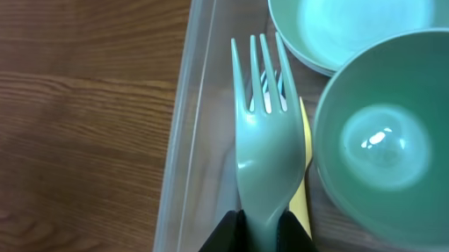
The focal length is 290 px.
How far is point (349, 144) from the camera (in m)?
0.176
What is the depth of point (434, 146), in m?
0.152
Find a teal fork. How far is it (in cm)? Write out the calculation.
Position in the image: (270, 132)
Endpoints: (236, 159), (304, 156)
Size in the image = √((304 − 236)² + (159 − 156)²) = 68 px
Real size ≈ 2.3 cm
Distance from the camera = focal length × real size / size in the image = 290 × 2.3 / 68 = 9.8 cm
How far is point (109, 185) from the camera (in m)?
0.284
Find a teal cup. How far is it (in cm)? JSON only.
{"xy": [428, 121], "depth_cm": 15.1}
